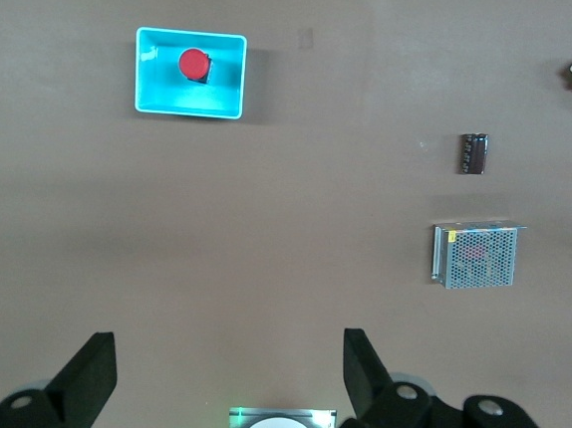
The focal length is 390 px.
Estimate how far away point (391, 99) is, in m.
0.590
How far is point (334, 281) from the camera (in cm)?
65.1
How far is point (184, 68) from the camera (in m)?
0.500
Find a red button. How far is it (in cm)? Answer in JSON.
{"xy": [194, 60], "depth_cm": 49.8}
